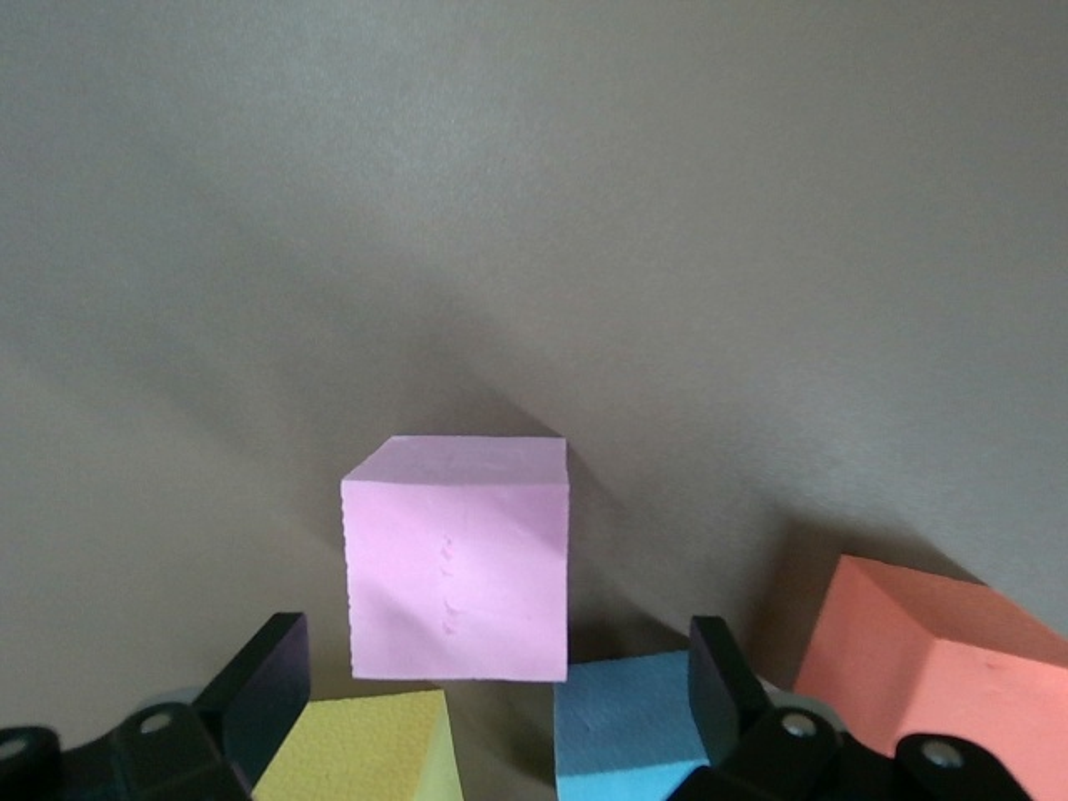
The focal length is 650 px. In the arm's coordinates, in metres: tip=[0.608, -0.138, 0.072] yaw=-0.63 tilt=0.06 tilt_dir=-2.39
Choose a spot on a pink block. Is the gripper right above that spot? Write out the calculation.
Pink block: pixel (454, 518)
Spot straight below the gripper: (503, 619)
Gap right in the picture ≈ -0.012 m
Gap up in the picture ≈ 0.030 m
Picture right, in the arm's axes = (cos(yaw), sin(yaw)) = (cos(-0.63), sin(-0.63)) = (0.808, -0.589)
Picture up, in the arm's axes = (-sin(yaw), cos(yaw)) = (0.589, 0.808)
Move = gap right × picture right + gap up × picture up = -0.012 × (0.808, -0.589) + 0.030 × (0.589, 0.808) = (0.008, 0.031) m
New position = tip + move = (0.608, -0.138) + (0.008, 0.031) = (0.616, -0.107) m
Distance to move = √(0.008² + 0.031²) = 0.032 m
Lined up (within 0.02 m)? 0.032 ≥ 0.02, so no
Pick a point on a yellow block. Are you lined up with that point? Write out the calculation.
Yellow block: pixel (384, 750)
Spot straight below the gripper: (503, 619)
Gap right in the picture ≈ -0.045 m
Gap up in the picture ≈ -0.064 m
Picture right, in the arm's axes = (cos(yaw), sin(yaw)) = (cos(-0.63), sin(-0.63)) = (0.808, -0.589)
Picture up, in the arm's axes = (-sin(yaw), cos(yaw)) = (0.589, 0.808)
Move = gap right × picture right + gap up × picture up = -0.045 × (0.808, -0.589) + (-0.064) × (0.589, 0.808) = (-0.074, -0.025) m
New position = tip + move = (0.608, -0.138) + (-0.074, -0.025) = (0.534, -0.163) m
Distance to move = √((-0.074)² + (-0.025)²) = 0.078 m
Lined up (within 0.02 m)? 0.078 ≥ 0.02, so no
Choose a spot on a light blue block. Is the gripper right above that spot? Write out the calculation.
Light blue block: pixel (628, 743)
Spot straight below the gripper: (503, 619)
Gap right in the picture ≈ 0.038 m
Gap up in the picture ≈ -0.050 m
Picture right, in the arm's axes = (cos(yaw), sin(yaw)) = (cos(-0.63), sin(-0.63)) = (0.808, -0.589)
Picture up, in the arm's axes = (-sin(yaw), cos(yaw)) = (0.589, 0.808)
Move = gap right × picture right + gap up × picture up = 0.038 × (0.808, -0.589) + (-0.050) × (0.589, 0.808) = (0.001, -0.063) m
New position = tip + move = (0.608, -0.138) + (0.001, -0.063) = (0.609, -0.201) m
Distance to move = √(0.001² + (-0.063)²) = 0.063 m
Lined up (within 0.02 m)? 0.063 ≥ 0.02, so no
